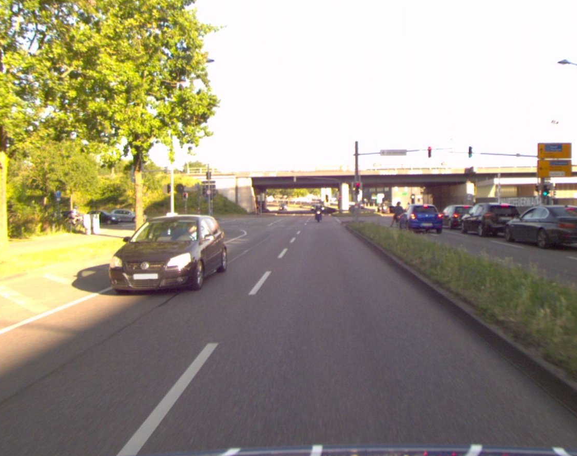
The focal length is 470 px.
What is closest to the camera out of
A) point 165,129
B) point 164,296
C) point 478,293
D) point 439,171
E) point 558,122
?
point 478,293

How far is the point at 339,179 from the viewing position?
7891cm

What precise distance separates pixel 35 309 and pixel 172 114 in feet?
43.4

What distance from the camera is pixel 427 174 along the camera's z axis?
75.1m

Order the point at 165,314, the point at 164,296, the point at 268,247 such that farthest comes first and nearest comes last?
1. the point at 268,247
2. the point at 164,296
3. the point at 165,314

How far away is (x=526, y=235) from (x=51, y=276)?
15172 mm

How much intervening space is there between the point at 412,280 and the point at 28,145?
430 inches

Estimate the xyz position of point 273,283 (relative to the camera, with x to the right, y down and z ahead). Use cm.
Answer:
(-26, 120, 1038)

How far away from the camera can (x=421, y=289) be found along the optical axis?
8.14m

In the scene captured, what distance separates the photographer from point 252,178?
78.9 metres

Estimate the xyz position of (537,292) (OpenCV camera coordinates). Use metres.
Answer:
(3.76, 0.96, 6.84)

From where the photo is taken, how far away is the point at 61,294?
33.2ft

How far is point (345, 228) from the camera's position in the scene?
30545 millimetres

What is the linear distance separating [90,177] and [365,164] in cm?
4070

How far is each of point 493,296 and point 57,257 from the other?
47.5 ft

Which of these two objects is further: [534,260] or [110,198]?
[110,198]

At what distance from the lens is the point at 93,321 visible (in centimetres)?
745

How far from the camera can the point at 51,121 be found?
1555cm

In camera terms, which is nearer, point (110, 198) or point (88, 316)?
point (88, 316)

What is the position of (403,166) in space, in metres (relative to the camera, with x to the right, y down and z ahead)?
(18.78, -9.94, 73.51)

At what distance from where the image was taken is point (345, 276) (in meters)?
10.9

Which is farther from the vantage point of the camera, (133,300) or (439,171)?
(439,171)

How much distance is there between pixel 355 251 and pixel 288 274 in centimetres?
504
